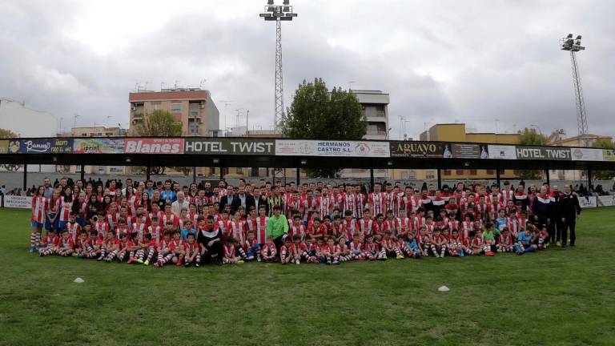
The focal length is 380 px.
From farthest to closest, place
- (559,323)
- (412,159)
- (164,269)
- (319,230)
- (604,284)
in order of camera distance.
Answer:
(412,159), (319,230), (164,269), (604,284), (559,323)

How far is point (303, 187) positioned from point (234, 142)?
357 inches

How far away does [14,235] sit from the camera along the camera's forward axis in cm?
1251

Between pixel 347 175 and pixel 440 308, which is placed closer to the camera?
pixel 440 308

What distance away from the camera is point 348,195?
41.1 feet

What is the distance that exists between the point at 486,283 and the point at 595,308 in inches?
70.2

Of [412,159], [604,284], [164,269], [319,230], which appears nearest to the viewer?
[604,284]

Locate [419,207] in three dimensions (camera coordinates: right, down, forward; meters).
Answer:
(3.52, 1.07, 12.10)

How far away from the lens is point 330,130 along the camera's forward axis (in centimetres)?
3444

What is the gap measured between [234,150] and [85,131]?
57.3 meters

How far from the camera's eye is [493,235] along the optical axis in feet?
35.3

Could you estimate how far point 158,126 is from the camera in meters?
37.9

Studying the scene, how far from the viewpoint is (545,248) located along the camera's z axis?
424 inches

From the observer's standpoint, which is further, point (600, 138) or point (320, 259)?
point (600, 138)

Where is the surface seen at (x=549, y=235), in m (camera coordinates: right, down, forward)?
(7.18, 1.84, 11.38)

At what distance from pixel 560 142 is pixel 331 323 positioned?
3001 inches

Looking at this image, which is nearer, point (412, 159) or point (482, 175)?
point (412, 159)

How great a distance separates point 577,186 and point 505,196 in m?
29.9

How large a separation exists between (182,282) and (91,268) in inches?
94.8

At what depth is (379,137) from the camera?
51.2m

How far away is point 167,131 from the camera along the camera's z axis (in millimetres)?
37938

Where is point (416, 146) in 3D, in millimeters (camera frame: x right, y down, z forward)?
(6244, -1544, 22078)

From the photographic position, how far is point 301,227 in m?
10.2
